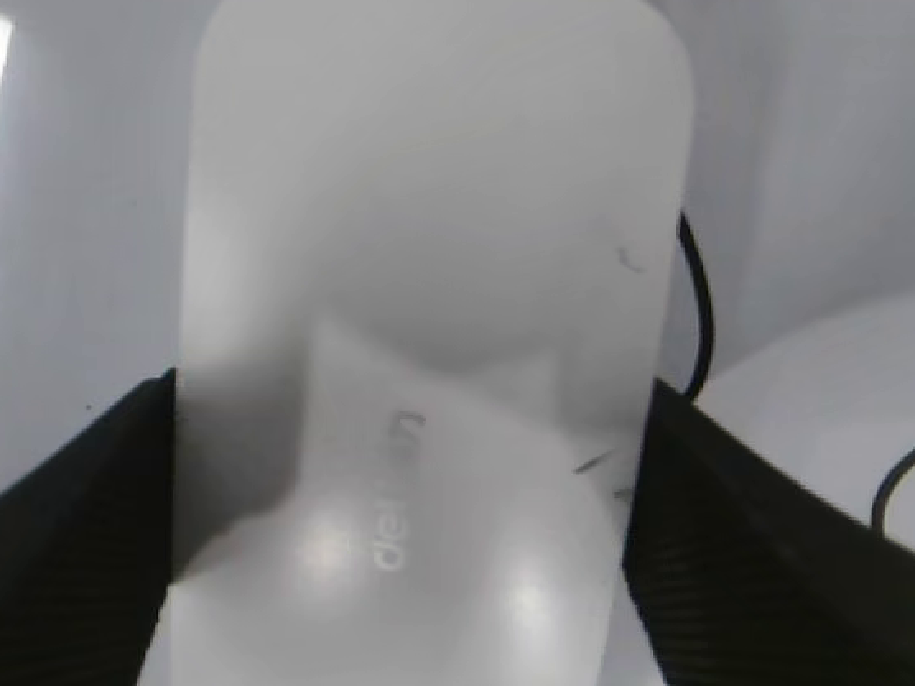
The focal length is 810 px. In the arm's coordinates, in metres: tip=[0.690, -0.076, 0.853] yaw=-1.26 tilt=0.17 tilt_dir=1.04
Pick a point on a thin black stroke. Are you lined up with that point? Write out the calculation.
Thin black stroke: pixel (705, 315)
Going straight down, the gripper lands at: (395, 430)
Error right in the picture ≈ 0.048 m
Error up in the picture ≈ 0.014 m
Picture right, in the arm's axes = (cos(yaw), sin(yaw)) = (cos(-1.26), sin(-1.26)) = (0.306, -0.952)
Picture up, in the arm's axes = (-sin(yaw), cos(yaw)) = (0.952, 0.306)
Move = error right · picture right + error up · picture up = 0.048 · (0.306, -0.952) + 0.014 · (0.952, 0.306) = (0.028, -0.041) m
New position = tip + move = (0.690, -0.076) + (0.028, -0.041) = (0.718, -0.117) m
Length of the move = √(0.028² + (-0.041)²) = 0.050 m
Lined up (within 0.02 m)? 0.050 ≥ 0.02, so no
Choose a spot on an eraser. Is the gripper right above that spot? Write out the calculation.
Eraser: pixel (427, 308)
Going straight down, the gripper lands at: (395, 430)
Error right in the picture ≈ 0.005 m
Error up in the picture ≈ 0.025 m
Picture right, in the arm's axes = (cos(yaw), sin(yaw)) = (cos(-1.26), sin(-1.26)) = (0.306, -0.952)
Picture up, in the arm's axes = (-sin(yaw), cos(yaw)) = (0.952, 0.306)
Move = error right · picture right + error up · picture up = 0.005 · (0.306, -0.952) + 0.025 · (0.952, 0.306) = (0.025, 0.003) m
New position = tip + move = (0.690, -0.076) + (0.025, 0.003) = (0.715, -0.073) m
Length of the move = √(0.025² + 0.003²) = 0.025 m
Lined up (within 0.02 m)? 0.025 ≥ 0.02, so no
